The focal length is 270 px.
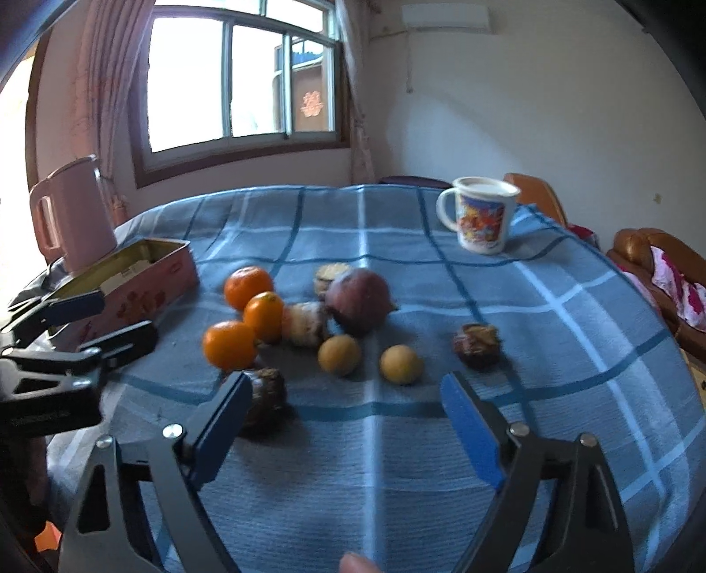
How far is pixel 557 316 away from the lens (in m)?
0.21

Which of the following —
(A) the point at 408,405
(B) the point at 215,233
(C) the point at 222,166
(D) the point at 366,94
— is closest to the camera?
(A) the point at 408,405

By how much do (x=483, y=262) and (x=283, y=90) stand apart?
197.5cm

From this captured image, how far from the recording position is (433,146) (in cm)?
211.5

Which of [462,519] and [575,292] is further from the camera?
[575,292]

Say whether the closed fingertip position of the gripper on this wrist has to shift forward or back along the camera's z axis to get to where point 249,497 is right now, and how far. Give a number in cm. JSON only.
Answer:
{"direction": "back", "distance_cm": 2.5}

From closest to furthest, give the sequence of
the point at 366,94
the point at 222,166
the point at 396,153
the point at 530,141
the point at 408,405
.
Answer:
the point at 408,405
the point at 222,166
the point at 530,141
the point at 366,94
the point at 396,153

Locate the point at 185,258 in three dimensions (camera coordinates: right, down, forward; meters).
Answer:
(-0.181, -0.050, 0.266)

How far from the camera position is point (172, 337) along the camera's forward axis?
20.4 cm

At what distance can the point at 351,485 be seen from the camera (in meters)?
0.11

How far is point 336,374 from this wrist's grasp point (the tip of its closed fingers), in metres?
0.04

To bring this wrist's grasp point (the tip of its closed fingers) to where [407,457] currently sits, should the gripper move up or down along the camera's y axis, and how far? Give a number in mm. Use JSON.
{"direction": "down", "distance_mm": 47}

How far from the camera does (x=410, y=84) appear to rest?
1.86 meters

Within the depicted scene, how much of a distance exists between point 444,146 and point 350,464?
8.582 feet

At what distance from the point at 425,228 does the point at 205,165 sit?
132.5cm

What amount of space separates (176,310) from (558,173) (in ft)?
8.63

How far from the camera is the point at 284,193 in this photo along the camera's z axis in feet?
1.48

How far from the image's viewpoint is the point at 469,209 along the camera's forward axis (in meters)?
0.33

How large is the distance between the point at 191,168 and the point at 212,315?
51.93 inches

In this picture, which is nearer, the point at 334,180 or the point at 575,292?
the point at 575,292

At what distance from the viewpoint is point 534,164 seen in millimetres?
1660

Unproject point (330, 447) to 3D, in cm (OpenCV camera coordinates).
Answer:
(-0.8, 8.0, 13.3)

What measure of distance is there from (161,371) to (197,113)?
5.229 feet

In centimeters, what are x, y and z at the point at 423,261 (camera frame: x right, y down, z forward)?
(9.9, -5.1, 32.6)

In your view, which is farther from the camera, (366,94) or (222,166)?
(366,94)

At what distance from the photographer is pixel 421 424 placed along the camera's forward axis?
142mm

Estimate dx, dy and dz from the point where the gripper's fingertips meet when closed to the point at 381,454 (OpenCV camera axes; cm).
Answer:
(1.9, 4.4, -0.3)
